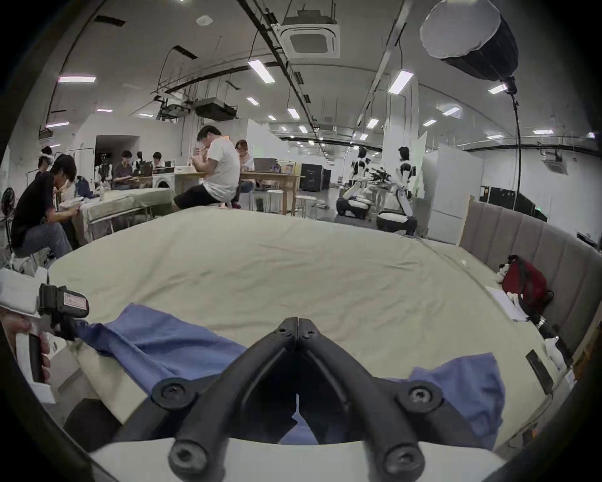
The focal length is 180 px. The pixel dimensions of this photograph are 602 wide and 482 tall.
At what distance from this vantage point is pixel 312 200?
2.652 meters

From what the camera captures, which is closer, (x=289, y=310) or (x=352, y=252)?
(x=289, y=310)

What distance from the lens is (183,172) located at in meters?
2.090

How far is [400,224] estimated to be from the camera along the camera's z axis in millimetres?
2626

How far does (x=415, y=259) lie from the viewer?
0.656 m

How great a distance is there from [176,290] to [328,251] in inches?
20.12

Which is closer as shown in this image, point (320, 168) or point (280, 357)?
point (280, 357)

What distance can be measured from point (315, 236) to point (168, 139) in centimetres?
799.1

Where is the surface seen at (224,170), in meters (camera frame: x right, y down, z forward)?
(-0.713, -0.665, 1.495)

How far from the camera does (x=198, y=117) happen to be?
5502 millimetres

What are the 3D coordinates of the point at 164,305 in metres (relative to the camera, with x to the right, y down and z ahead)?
(-0.284, 0.133, 0.285)

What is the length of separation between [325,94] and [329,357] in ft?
28.325

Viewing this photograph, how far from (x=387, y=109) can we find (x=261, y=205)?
5.441 meters

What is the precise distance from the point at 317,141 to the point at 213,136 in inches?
283.18

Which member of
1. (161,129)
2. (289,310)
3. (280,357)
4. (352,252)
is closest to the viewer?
(280,357)

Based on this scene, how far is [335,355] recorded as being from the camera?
0.228ft

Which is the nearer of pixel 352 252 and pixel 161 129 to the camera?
pixel 352 252

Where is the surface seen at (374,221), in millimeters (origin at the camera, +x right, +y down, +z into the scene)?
(1536, -408, 3518)

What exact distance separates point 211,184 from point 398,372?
70.32 inches

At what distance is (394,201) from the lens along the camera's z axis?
344.8 centimetres

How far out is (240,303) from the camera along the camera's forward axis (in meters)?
0.344

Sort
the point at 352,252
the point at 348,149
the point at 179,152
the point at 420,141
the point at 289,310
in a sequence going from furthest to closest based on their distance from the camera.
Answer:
the point at 348,149
the point at 179,152
the point at 420,141
the point at 352,252
the point at 289,310

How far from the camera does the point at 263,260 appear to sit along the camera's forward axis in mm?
537
